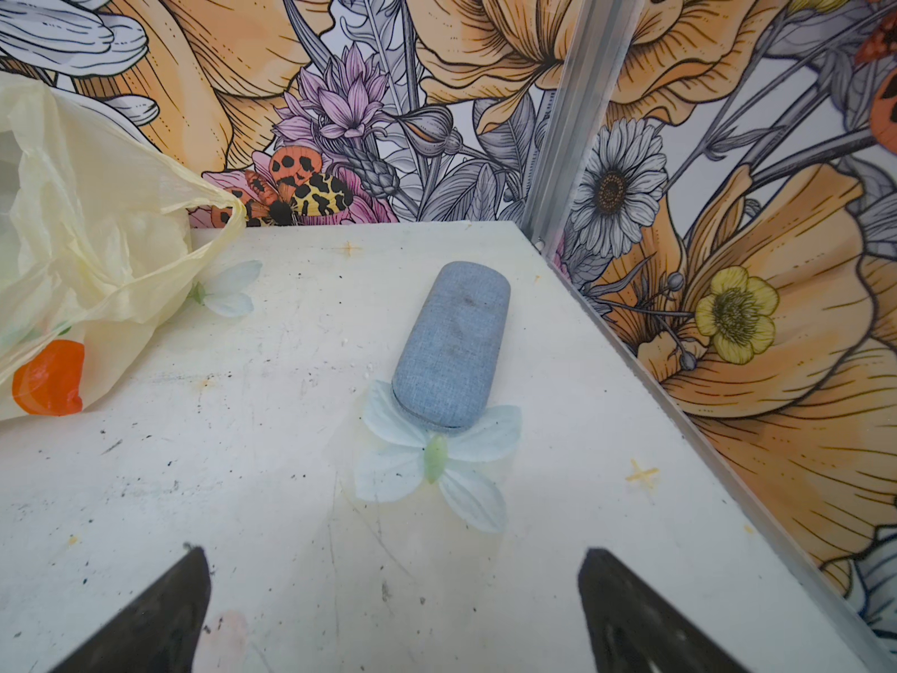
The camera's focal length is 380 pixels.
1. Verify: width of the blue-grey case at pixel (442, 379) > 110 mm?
no
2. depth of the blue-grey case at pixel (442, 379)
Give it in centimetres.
approximately 22.7 cm
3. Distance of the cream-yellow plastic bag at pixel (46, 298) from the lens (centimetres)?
approximately 20.8 cm
